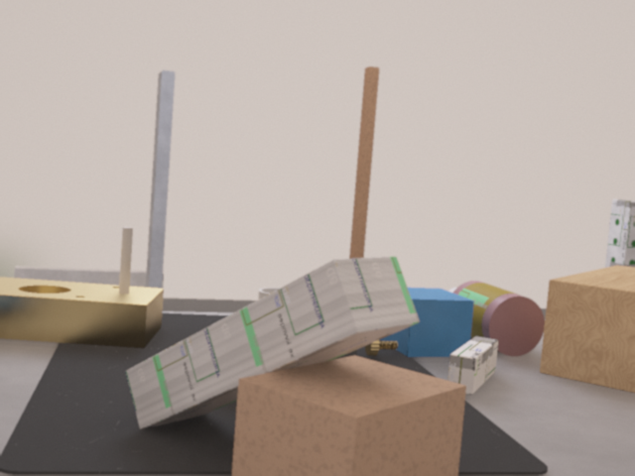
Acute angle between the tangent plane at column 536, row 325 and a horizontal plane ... 90 deg
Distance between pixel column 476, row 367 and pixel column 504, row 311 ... 160 mm
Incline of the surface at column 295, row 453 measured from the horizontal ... 90 deg
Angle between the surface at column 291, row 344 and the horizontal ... 90 deg
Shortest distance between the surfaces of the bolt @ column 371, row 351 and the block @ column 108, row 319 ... 192 mm
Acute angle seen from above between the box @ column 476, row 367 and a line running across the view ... 66 deg
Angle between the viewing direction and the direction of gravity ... 85 deg
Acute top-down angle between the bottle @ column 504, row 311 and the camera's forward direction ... 15 deg
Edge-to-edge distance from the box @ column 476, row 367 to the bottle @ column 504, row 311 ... 68 mm
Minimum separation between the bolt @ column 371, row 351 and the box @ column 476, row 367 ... 68 mm
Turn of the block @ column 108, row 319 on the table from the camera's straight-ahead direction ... 88 deg
